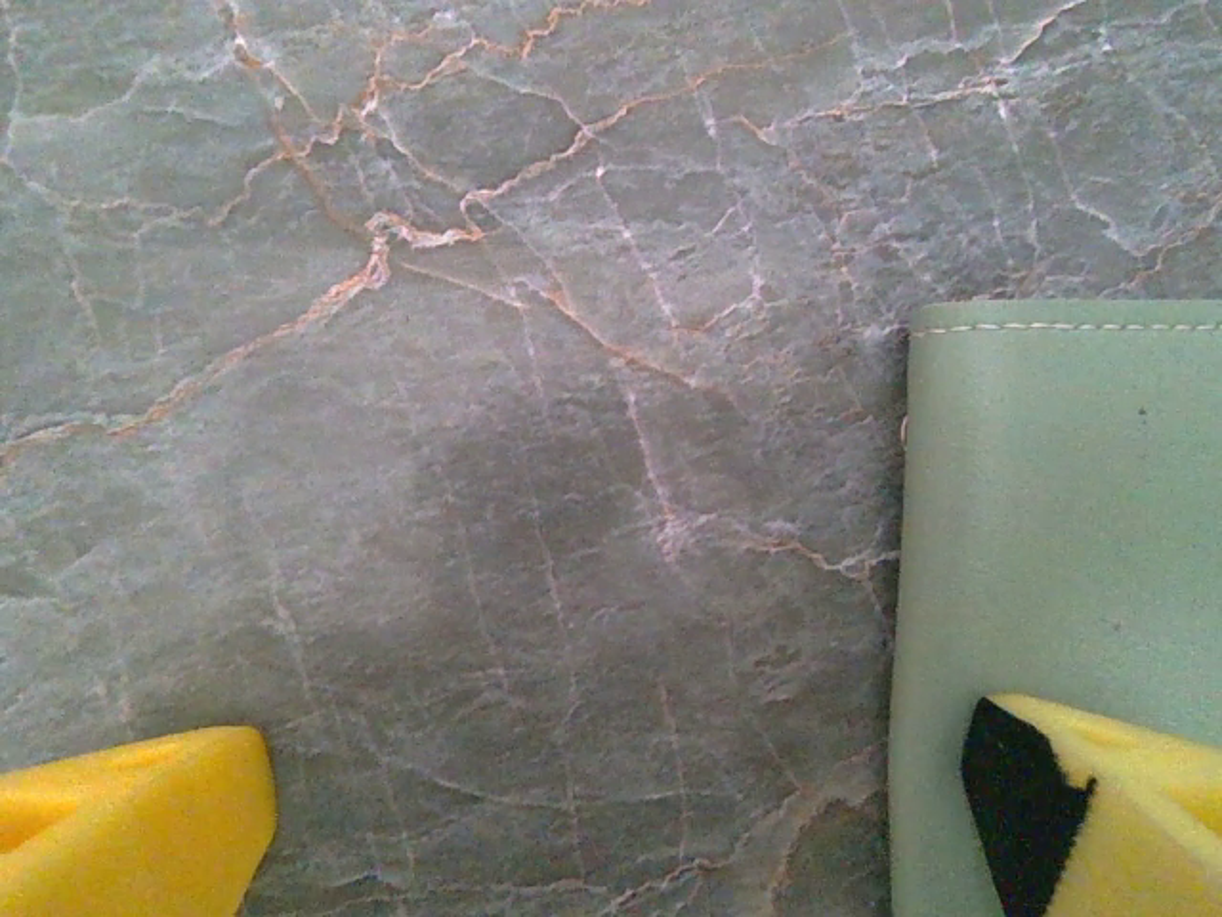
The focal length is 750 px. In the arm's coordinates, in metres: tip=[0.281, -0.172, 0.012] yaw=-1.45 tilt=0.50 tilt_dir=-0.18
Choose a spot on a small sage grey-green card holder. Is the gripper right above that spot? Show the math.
Small sage grey-green card holder: pixel (1062, 554)
Going straight down, the gripper lands at: (605, 726)
Gap right in the picture ≈ 0.054 m
Gap up in the picture ≈ 0.022 m
Picture right, in the arm's axes = (cos(yaw), sin(yaw)) = (cos(-1.45), sin(-1.45)) = (0.121, -0.993)
Picture up, in the arm's axes = (-sin(yaw), cos(yaw)) = (0.993, 0.121)
Move = gap right · picture right + gap up · picture up = 0.054 · (0.121, -0.993) + 0.022 · (0.993, 0.121) = (0.028, -0.051) m
Target = tip + move = (0.281, -0.172) + (0.028, -0.051) = (0.309, -0.223) m
Distance to move = √(0.028² + (-0.051)²) = 0.058 m
Lined up (within 0.02 m)? 0.058 ≥ 0.02, so no
